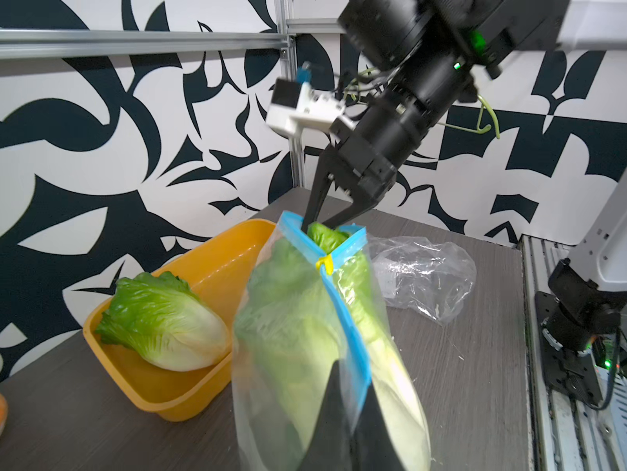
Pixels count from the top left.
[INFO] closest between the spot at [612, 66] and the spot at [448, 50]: The spot at [448, 50].
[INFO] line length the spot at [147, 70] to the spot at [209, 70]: 135 millimeters.
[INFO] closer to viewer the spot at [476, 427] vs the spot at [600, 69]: The spot at [476, 427].
